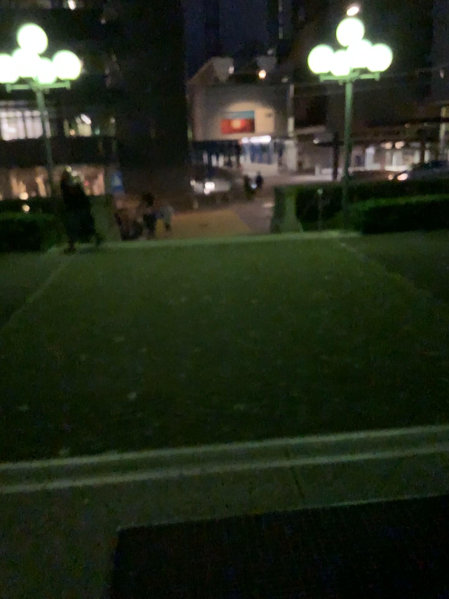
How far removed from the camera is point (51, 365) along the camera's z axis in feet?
15.5

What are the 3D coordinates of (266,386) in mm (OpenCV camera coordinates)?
(357, 771, 4203)

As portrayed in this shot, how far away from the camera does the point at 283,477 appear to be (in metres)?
2.38

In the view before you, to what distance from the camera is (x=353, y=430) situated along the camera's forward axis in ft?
11.2

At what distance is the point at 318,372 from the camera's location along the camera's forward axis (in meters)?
4.41

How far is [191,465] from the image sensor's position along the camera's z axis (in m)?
2.50

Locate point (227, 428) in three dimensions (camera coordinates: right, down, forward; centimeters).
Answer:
(2, 95, 357)

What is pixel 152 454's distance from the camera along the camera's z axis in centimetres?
266

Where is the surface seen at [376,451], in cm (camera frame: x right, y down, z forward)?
(78, 80, 257)

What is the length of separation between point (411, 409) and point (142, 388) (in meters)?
2.12

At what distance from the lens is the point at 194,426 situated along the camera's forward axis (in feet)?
11.9

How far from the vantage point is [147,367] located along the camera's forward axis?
4.65 m

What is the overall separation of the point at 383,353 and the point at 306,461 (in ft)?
8.09

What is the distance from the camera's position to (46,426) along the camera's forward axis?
3674 millimetres
